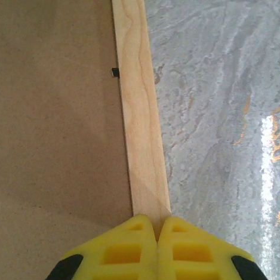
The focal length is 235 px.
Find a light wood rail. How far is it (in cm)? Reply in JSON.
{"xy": [139, 119], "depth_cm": 10.7}
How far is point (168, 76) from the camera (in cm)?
11.9
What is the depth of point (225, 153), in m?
0.112
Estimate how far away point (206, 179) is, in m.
0.110
